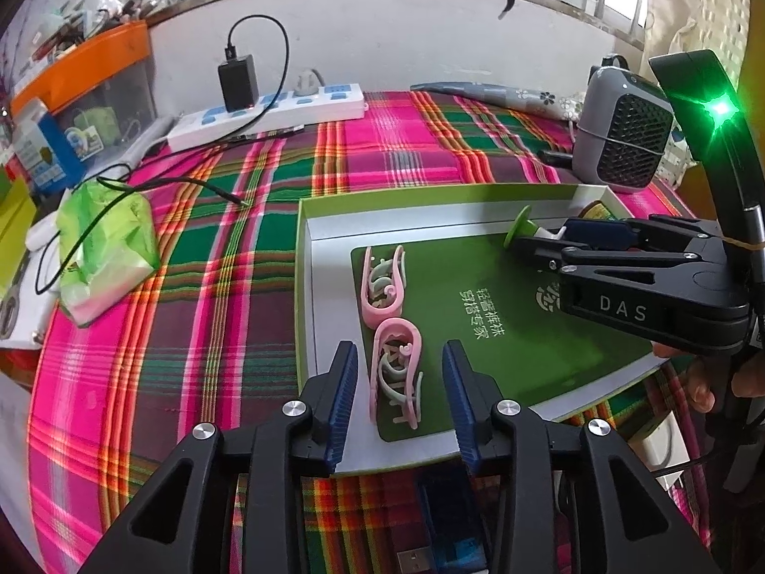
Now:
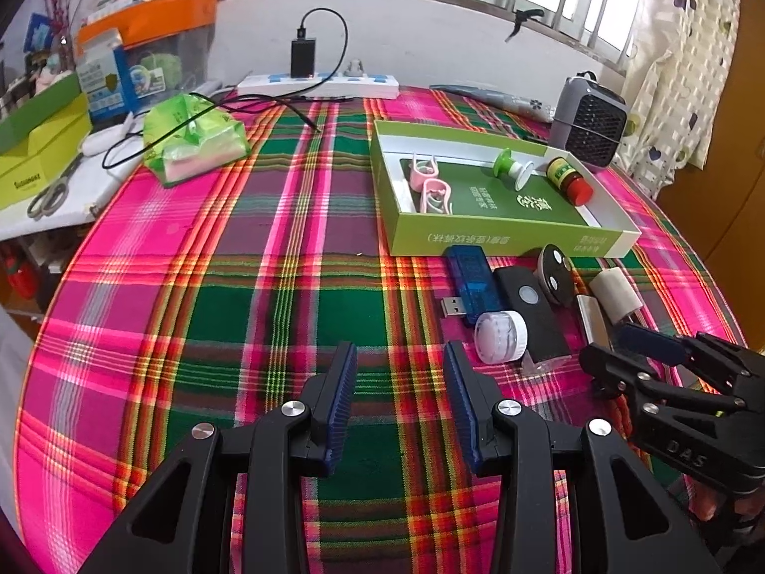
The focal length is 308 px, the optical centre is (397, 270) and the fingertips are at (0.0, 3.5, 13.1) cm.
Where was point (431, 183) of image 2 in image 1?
[390, 327]
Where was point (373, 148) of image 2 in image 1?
[300, 253]
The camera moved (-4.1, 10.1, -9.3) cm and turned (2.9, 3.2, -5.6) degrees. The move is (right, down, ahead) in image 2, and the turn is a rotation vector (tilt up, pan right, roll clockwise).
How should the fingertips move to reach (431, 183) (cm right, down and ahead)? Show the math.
Same point in image 1: (390, 327)
Lens distortion: small
Without the rotation = (390, 327) rotated by (-2.9, -3.2, 5.6) degrees = (366, 342)
Parallax in y = 342 - 183 = 159 px
Pixels from centre = 342 - 270 = 72 px
Depth = (focal length × move down - pixels from centre × move ahead) / parallax = (308 × 10.1 - 72 × (-9.3)) / 159 = (3110.8 - (-669.6)) / 159 = 3780.4 / 159 = 23.8 cm
Right of the camera ≈ 2.8 cm
Down from the camera ≈ -7.0 cm
From the fingertips = (right, down, depth) - fingertips = (2.8, -7.0, 23.8) - (0.0, 3.5, 13.1) = (2.8, -10.5, 10.7) cm
Would closing now pinch that exact spot? no
